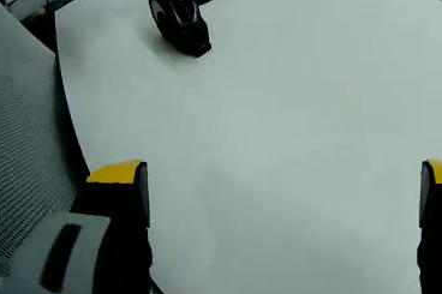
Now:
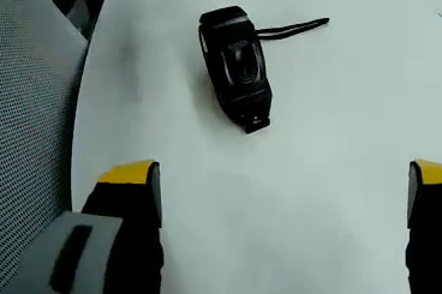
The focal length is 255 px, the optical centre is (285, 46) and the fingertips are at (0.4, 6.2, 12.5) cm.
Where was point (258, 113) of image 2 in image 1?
[201, 37]
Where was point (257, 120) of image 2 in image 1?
[202, 45]
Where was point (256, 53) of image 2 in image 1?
[192, 0]
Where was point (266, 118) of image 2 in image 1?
[207, 42]
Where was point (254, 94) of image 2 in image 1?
[195, 25]
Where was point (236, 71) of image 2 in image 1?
[181, 11]
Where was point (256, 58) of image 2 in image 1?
[192, 4]
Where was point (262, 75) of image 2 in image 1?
[198, 16]
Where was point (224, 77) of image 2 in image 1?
[174, 20]
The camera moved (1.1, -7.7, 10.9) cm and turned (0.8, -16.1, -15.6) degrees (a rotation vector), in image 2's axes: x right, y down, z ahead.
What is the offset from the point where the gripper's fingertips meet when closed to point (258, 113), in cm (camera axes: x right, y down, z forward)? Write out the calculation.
Match in image 1: (201, 37)
Lens distortion: small
Corrected for the turn = (201, 37) rotated by (-0.8, 16.1, 15.6) degrees = (279, 29)
Disparity in y = 29 - 113 = -84 px
Pixels from centre = 29 - 46 = -17 px
Depth = (focal length * move down - pixels from centre * move ahead) / disparity = (255 * (-7.7) - (-17) * 10.9) / (-84) = (-1963.5 - (-185.3)) / (-84) = -1778.2 / (-84) = 21.2 cm
Right of the camera ≈ -2.4 cm
Down from the camera ≈ 5.7 cm
Offset = (right, down, depth) - fingertips = (-2.4, 5.7, 21.2) - (0.4, 6.2, 12.5) = (-2.8, -0.5, 8.7) cm
If I closed now, would that point be between the fingertips? no
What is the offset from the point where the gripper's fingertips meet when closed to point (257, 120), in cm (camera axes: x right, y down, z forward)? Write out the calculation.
Match in image 1: (202, 45)
Lens distortion: small
Corrected for the turn = (202, 45) rotated by (-0.8, 16.1, 15.6) degrees = (278, 37)
Disparity in y = 37 - 120 = -83 px
Pixels from centre = 37 - 46 = -9 px
Depth = (focal length * move down - pixels from centre * move ahead) / disparity = (255 * (-7.7) - (-9) * 10.9) / (-83) = (-1963.5 - (-98.1)) / (-83) = -1865.4 / (-83) = 22.5 cm
Right of the camera ≈ -2.6 cm
Down from the camera ≈ 6.8 cm
Offset = (right, down, depth) - fingertips = (-2.6, 6.8, 22.5) - (0.4, 6.2, 12.5) = (-3.0, 0.6, 10.0) cm
If I closed now, would that point be between the fingertips? no
